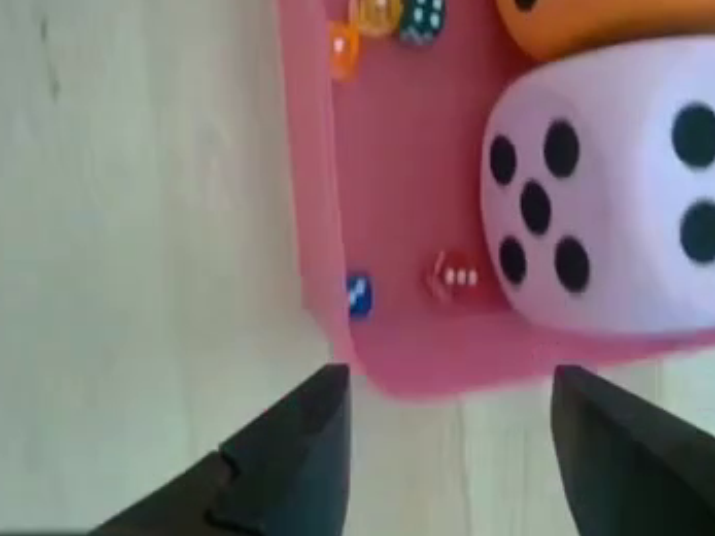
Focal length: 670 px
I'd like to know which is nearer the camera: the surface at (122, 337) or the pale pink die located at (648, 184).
The pale pink die located at (648, 184) is closest.
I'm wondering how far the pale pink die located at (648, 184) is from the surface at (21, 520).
approx 20.1 centimetres
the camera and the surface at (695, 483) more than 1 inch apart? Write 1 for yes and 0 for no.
1
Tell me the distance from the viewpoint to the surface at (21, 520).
Its depth is about 19.9 centimetres.
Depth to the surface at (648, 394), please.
Maybe 27.2 centimetres.
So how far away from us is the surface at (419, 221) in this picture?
23.9 centimetres.
